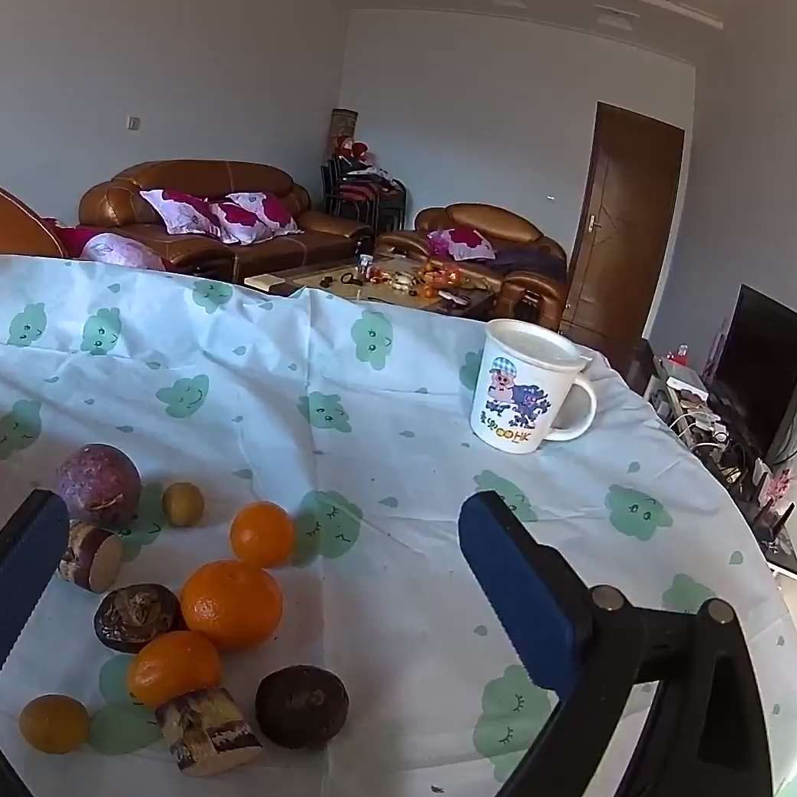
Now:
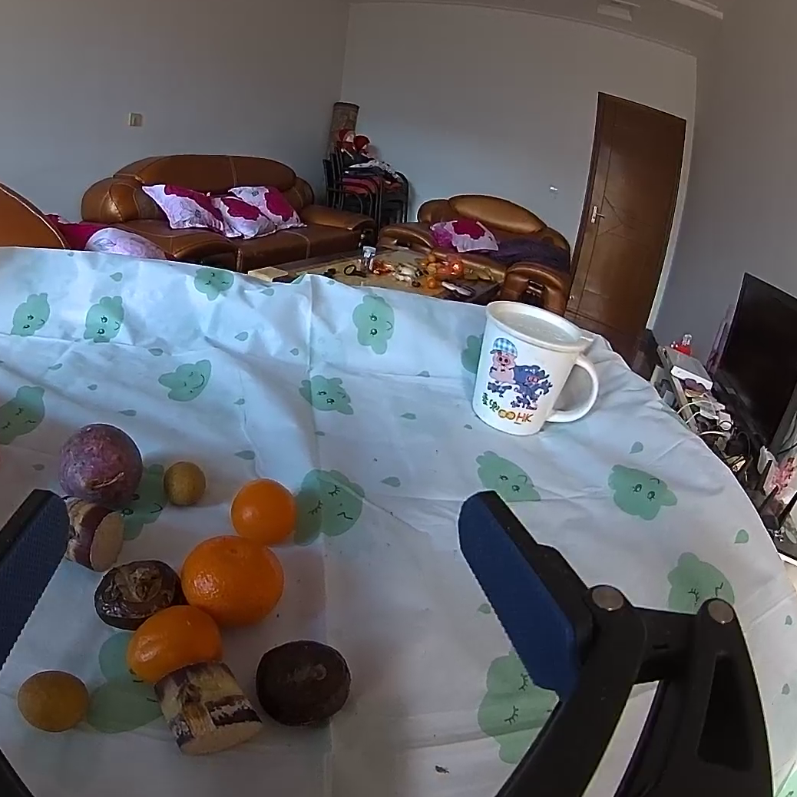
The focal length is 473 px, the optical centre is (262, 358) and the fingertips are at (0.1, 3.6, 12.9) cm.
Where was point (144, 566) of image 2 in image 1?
[144, 590]
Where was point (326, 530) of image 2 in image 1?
[324, 553]
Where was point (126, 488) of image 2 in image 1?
[124, 509]
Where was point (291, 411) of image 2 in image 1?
[289, 429]
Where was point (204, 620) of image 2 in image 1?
[204, 647]
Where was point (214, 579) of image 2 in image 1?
[214, 605]
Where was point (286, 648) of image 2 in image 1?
[285, 672]
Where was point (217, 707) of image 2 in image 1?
[218, 733]
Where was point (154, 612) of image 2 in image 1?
[154, 636]
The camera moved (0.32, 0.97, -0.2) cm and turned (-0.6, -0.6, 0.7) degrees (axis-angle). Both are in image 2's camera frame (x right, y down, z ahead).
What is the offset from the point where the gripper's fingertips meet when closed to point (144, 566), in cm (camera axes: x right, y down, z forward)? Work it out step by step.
In image 1: (144, 590)
Lens distortion: too large to triangulate
Depth ≈ 19.9 cm
Right of the camera ≈ -5.5 cm
Down from the camera ≈ 9.6 cm
From the fingertips = (right, down, depth) - fingertips = (-5.5, 9.6, 19.9) - (0.1, 3.6, 12.9) = (-5.6, 6.0, 7.0) cm
Would closing now pinch that exact spot? no
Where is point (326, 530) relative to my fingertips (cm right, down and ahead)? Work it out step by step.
In image 1: (324, 553)
Lens distortion: too large to triangulate
Depth ≈ 25.1 cm
Right of the camera ≈ 3.6 cm
Down from the camera ≈ 9.7 cm
From the fingertips = (right, down, depth) - fingertips = (3.6, 9.7, 25.1) - (0.1, 3.6, 12.9) = (3.5, 6.1, 12.2) cm
Would closing now pinch that exact spot? no
